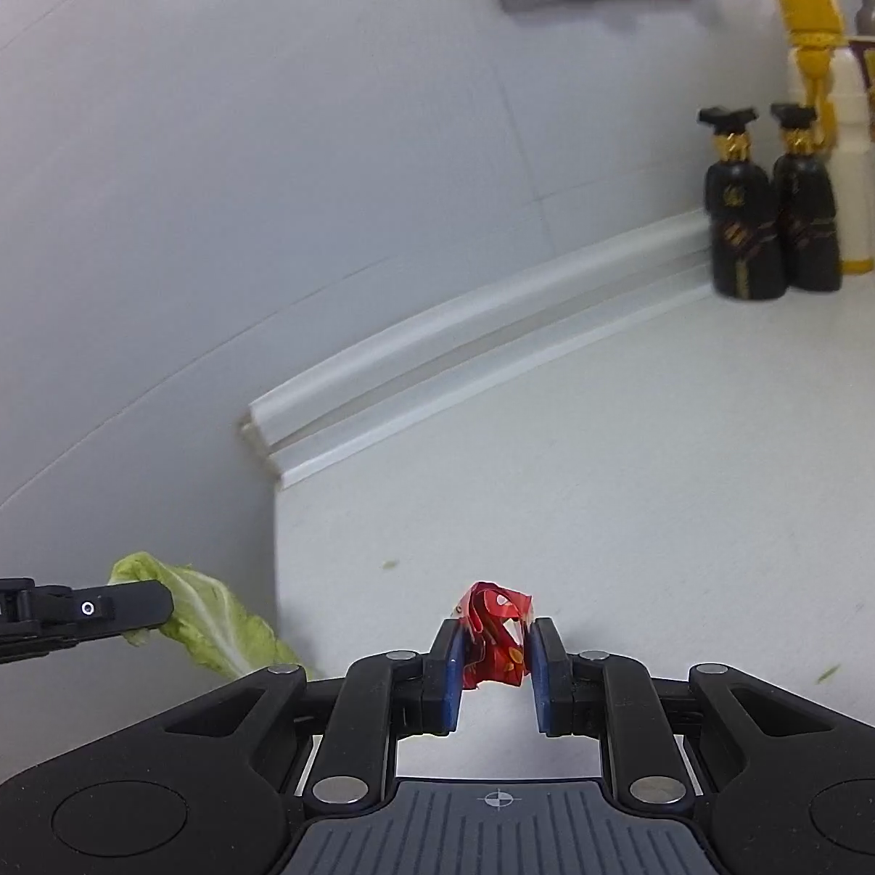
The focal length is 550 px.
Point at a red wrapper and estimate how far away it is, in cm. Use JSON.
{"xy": [485, 610], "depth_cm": 13.5}
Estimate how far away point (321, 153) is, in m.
0.276
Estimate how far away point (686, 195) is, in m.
0.363
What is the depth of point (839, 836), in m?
0.042
